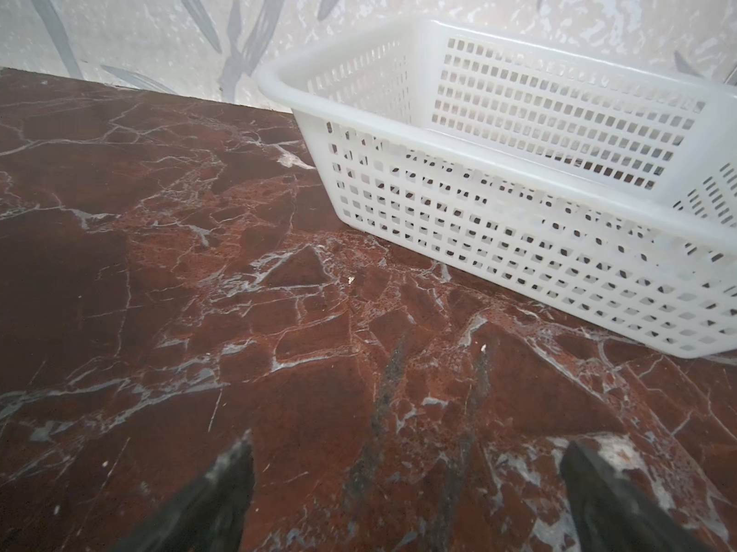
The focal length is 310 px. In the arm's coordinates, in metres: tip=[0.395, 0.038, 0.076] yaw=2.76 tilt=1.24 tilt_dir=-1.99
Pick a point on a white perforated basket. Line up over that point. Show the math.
White perforated basket: at (644, 181)
Going straight down, the gripper lands at: (386, 504)
Offset right in the picture ≈ 0.262 m
Offset up in the picture ≈ 0.262 m
Picture right, in the arm's axes = (cos(yaw), sin(yaw)) = (cos(2.76), sin(2.76)) = (-0.928, 0.372)
Picture up, in the arm's axes = (-sin(yaw), cos(yaw)) = (-0.372, -0.928)
Move = offset right * picture right + offset up * picture up = 0.262 * (-0.928, 0.372) + 0.262 * (-0.372, -0.928) = (-0.341, -0.146) m
Target = tip + move = (0.395, 0.038) + (-0.341, -0.146) = (0.054, -0.108) m
Distance to move = sqrt((-0.341)^2 + (-0.146)^2) = 0.371 m
Lined up already (within 0.02 m)? 0.371 >= 0.02, so no
